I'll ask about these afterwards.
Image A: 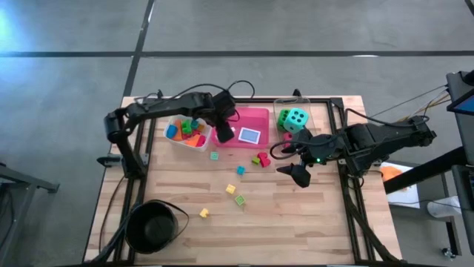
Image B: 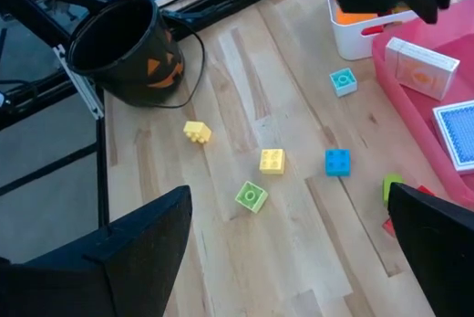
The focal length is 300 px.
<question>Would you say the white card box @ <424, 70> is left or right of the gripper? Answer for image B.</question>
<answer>right</answer>
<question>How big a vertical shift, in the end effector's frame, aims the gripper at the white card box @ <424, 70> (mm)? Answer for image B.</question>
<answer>up by 17 mm</answer>
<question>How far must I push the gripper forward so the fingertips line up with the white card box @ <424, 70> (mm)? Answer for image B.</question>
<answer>about 309 mm</answer>
